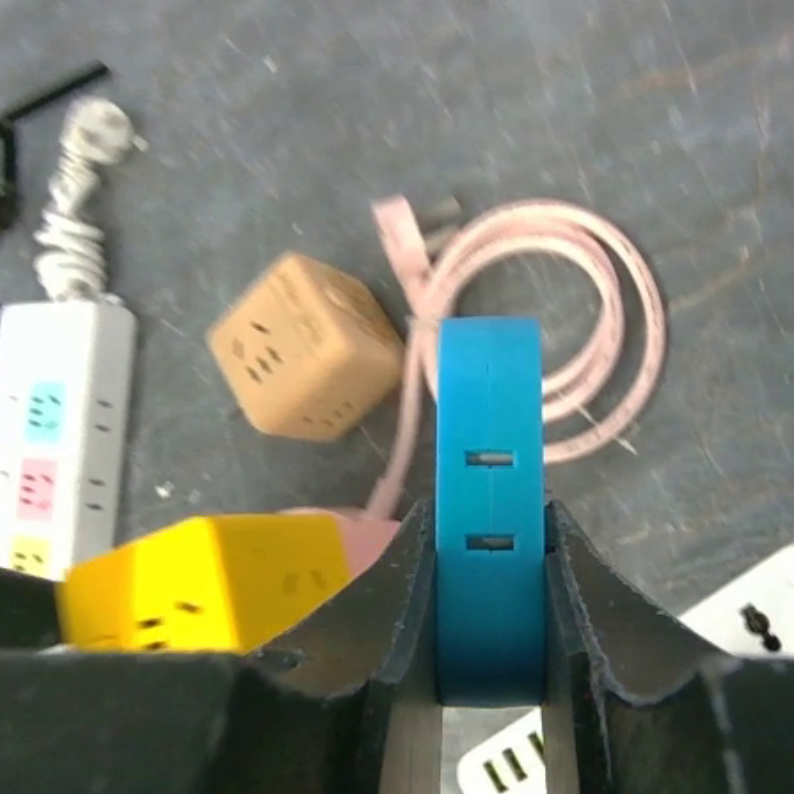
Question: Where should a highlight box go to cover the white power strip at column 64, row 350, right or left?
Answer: left

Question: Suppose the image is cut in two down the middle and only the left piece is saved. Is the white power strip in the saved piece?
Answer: yes

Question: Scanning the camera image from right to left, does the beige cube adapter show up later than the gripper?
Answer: yes

